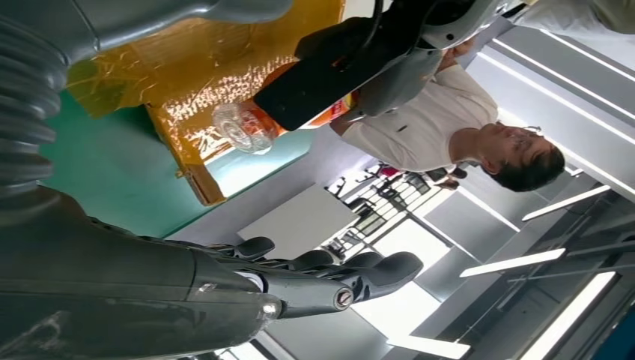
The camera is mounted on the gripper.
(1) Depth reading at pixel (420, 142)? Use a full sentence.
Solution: The range from the camera to pixel (420, 142) is 40.4 in.
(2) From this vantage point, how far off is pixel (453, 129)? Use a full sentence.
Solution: In this image, the depth of pixel (453, 129) is roughly 40.1 in.
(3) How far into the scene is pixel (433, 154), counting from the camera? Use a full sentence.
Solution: From the lens, pixel (433, 154) is about 40.7 in away.
